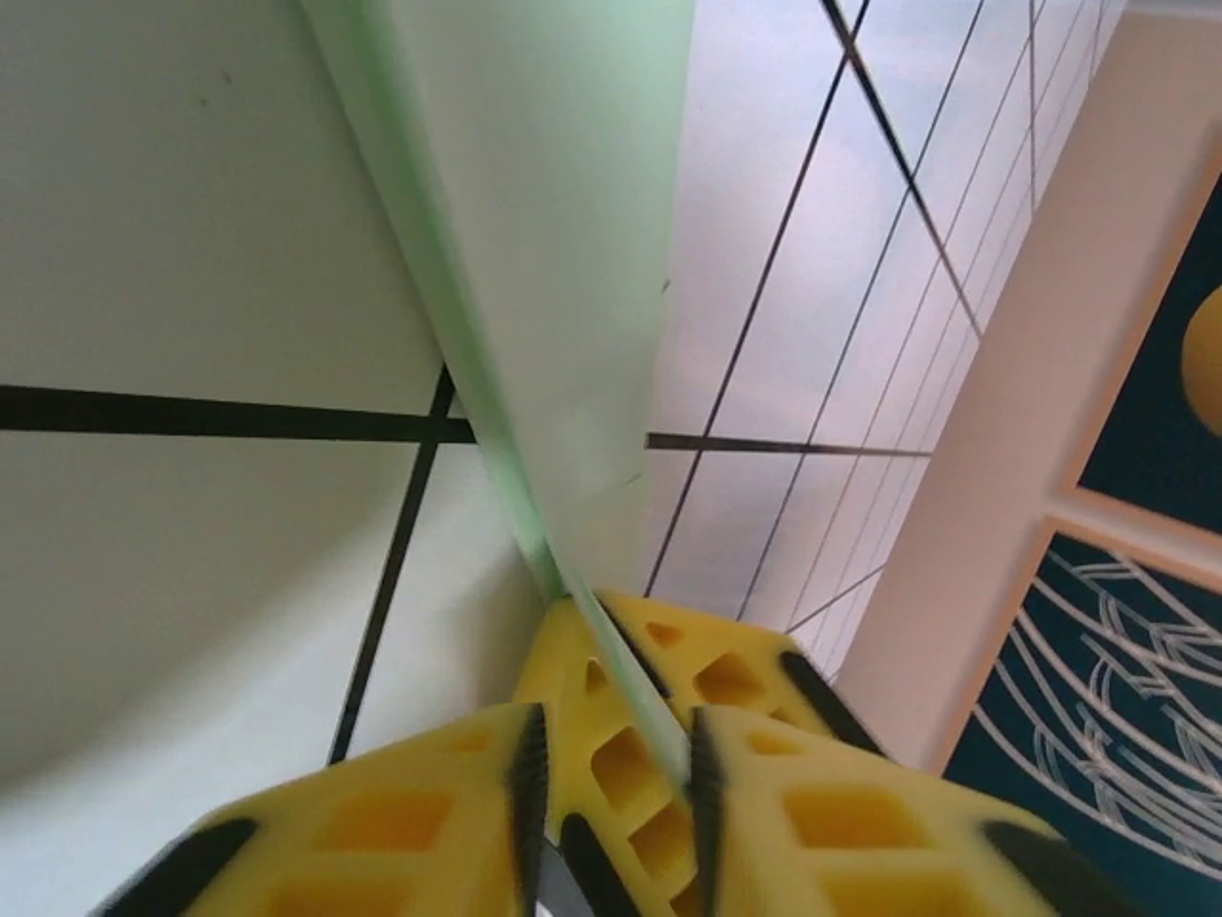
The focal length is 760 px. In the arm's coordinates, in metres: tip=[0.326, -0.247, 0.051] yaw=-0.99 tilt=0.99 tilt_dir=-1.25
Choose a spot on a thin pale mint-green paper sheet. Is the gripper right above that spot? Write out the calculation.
Thin pale mint-green paper sheet: pixel (516, 123)
Where the gripper would land: (382, 592)
Gap right in the image ≈ 0.036 m
Gap up in the image ≈ 0.058 m
Image right, in the arm's axes = (cos(yaw), sin(yaw)) = (cos(-0.99), sin(-0.99)) = (0.549, -0.836)
Image up, in the arm's axes = (-sin(yaw), cos(yaw)) = (0.836, 0.549)
Move = gap right × image right + gap up × image up = 0.036 × (0.549, -0.836) + 0.058 × (0.836, 0.549) = (0.068, 0.002) m
Goal = tip + move = (0.326, -0.247) + (0.068, 0.002) = (0.394, -0.245) m
Length of the move = √(0.068² + 0.002²) = 0.068 m
Lined up (within 0.02 m)? 0.068 ≥ 0.02, so no
